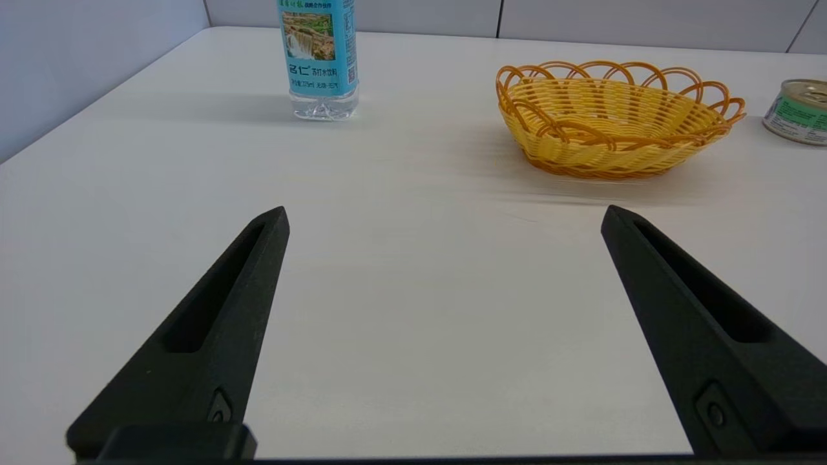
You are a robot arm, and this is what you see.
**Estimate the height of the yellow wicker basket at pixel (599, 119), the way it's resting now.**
4.9 centimetres

